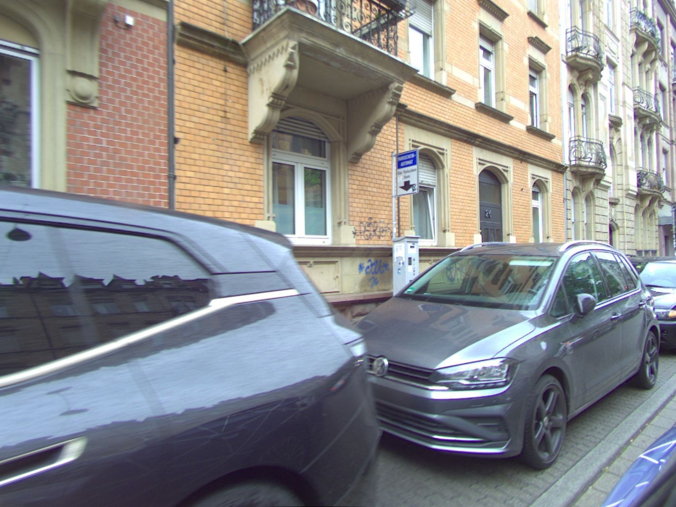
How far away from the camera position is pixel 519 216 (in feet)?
38.4

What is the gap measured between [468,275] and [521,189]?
778 cm

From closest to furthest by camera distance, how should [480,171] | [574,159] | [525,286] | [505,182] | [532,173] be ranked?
[525,286] < [480,171] < [505,182] < [532,173] < [574,159]

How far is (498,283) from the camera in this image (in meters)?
5.04

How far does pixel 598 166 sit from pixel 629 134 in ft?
19.3

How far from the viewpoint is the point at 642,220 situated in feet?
67.5

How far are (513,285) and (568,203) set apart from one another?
1072 cm

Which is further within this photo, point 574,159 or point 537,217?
point 574,159

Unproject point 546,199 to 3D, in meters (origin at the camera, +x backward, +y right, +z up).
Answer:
(-13.28, 6.44, 1.61)

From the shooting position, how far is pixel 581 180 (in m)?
14.8

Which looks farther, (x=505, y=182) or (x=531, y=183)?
(x=531, y=183)

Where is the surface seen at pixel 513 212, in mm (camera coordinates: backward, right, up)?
(-11891, 4856, 1101)

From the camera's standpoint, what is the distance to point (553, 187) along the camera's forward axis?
13.4m

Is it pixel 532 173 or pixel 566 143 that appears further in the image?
pixel 566 143

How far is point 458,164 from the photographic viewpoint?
9.71 m

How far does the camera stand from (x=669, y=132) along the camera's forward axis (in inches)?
970

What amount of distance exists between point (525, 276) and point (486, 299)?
3.01 feet

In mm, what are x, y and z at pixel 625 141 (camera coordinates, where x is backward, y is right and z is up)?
(-18642, 12352, 4627)

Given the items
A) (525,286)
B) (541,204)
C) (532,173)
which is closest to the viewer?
(525,286)

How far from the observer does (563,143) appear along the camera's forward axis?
13963 mm

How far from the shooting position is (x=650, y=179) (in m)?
21.4

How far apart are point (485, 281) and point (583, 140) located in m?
12.6

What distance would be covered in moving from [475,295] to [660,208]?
75.3 feet
